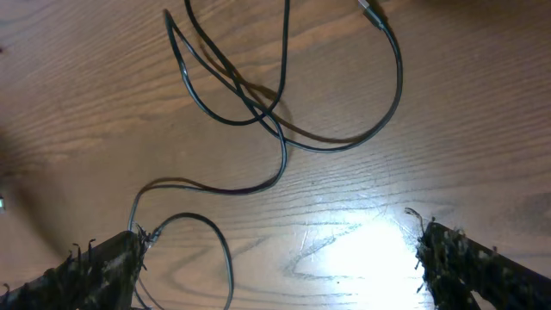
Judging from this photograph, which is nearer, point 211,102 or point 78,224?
point 211,102

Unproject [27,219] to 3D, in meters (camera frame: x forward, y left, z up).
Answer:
(0.504, 0.448, -0.119)

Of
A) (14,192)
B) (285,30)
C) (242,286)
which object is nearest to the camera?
(285,30)

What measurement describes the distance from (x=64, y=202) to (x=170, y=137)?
10.22 inches

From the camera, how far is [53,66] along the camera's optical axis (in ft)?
1.332

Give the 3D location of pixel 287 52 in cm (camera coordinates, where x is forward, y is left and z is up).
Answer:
(28.0, -1.4, 10.2)

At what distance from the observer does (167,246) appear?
0.389 m

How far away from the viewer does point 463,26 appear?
0.736 feet

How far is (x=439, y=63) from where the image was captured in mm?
235

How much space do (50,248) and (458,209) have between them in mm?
628

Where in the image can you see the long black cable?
[399, 73]

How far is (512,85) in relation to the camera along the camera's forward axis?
220 millimetres

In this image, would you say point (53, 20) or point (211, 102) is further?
point (53, 20)

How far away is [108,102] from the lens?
0.380 meters

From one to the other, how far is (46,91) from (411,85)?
50.1 cm

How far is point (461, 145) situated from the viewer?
240 mm

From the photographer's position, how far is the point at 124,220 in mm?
411

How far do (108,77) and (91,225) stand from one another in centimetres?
23.6
